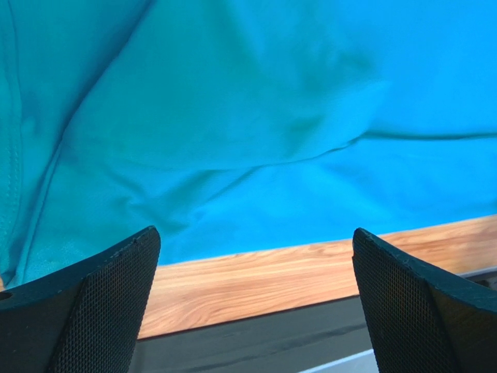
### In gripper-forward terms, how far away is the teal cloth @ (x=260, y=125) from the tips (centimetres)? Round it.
Estimated 9 cm.

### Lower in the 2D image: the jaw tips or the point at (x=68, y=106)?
In the 2D image, the jaw tips appear lower than the point at (x=68, y=106).

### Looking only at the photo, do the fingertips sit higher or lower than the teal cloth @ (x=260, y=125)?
The fingertips are lower in the photo.

